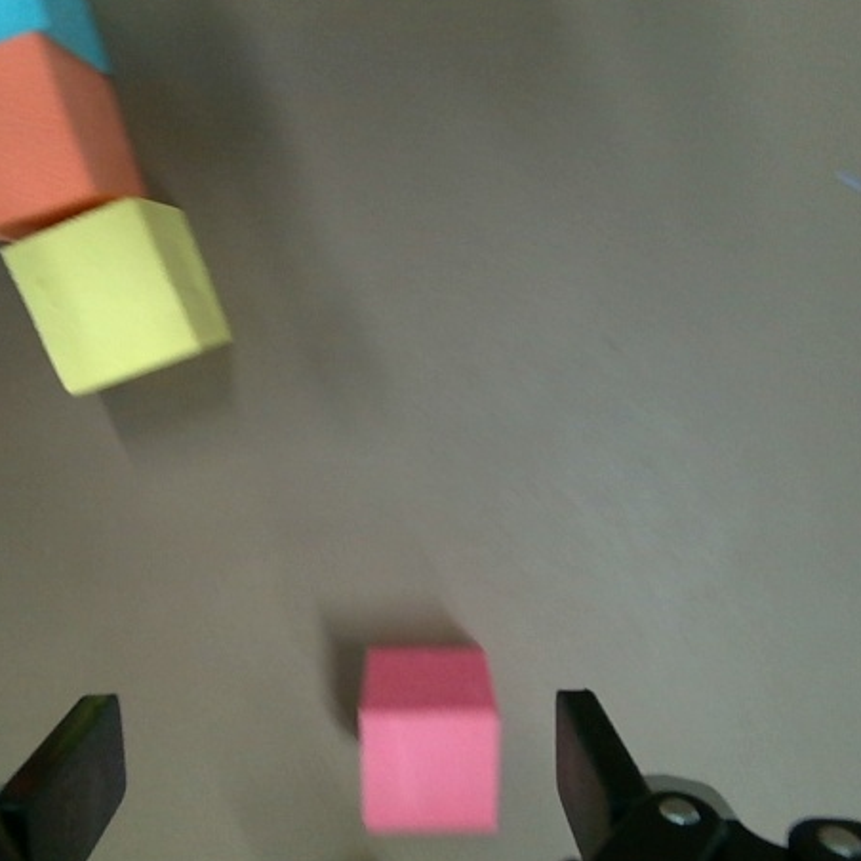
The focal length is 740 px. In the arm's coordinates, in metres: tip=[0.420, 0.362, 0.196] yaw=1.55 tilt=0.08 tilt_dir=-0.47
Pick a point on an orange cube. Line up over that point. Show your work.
Orange cube: pixel (18, 132)
Where the gripper would land: (377, 477)
Offset right in the image ≈ -0.130 m
Offset up in the image ≈ 0.149 m
Image right, in the arm's axes = (cos(yaw), sin(yaw)) = (cos(1.55), sin(1.55)) = (0.021, 1.000)
Image up, in the arm's axes = (-sin(yaw), cos(yaw)) = (-1.000, 0.021)
Move = offset right × image right + offset up × image up = -0.130 × (0.021, 1.000) + 0.149 × (-1.000, 0.021) = (-0.152, -0.127) m
Target = tip + move = (0.420, 0.362) + (-0.152, -0.127) = (0.268, 0.235) m
Distance to move = √((-0.152)² + (-0.127)²) = 0.198 m
Lined up before the move (within 0.02 m)? 0.198 ≥ 0.02, so no
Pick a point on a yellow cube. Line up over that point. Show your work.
Yellow cube: pixel (115, 284)
Where the gripper would land: (377, 477)
Offset right in the image ≈ -0.099 m
Offset up in the image ≈ 0.093 m
Image right, in the arm's axes = (cos(yaw), sin(yaw)) = (cos(1.55), sin(1.55)) = (0.021, 1.000)
Image up, in the arm's axes = (-sin(yaw), cos(yaw)) = (-1.000, 0.021)
Move = offset right × image right + offset up × image up = -0.099 × (0.021, 1.000) + 0.093 × (-1.000, 0.021) = (-0.095, -0.097) m
Target = tip + move = (0.420, 0.362) + (-0.095, -0.097) = (0.325, 0.265) m
Distance to move = √((-0.095)² + (-0.097)²) = 0.136 m
Lined up before the move (within 0.02 m)? 0.136 ≥ 0.02, so no
